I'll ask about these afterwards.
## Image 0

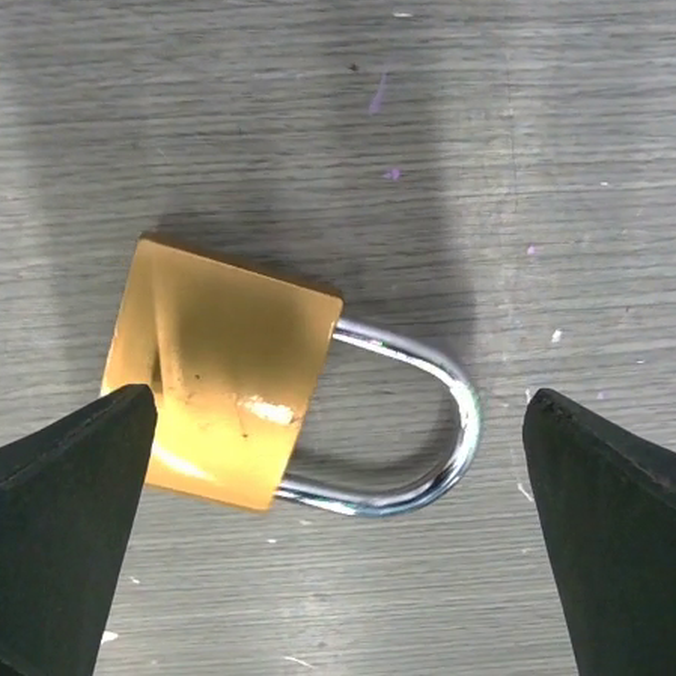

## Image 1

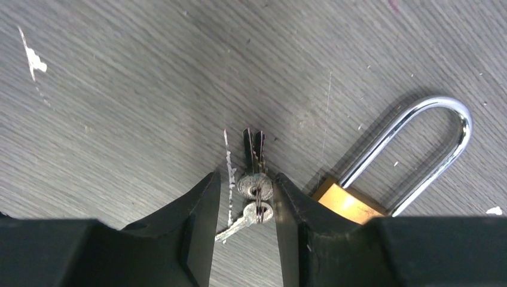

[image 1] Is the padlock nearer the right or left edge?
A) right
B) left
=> A
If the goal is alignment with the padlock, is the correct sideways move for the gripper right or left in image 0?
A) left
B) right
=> A
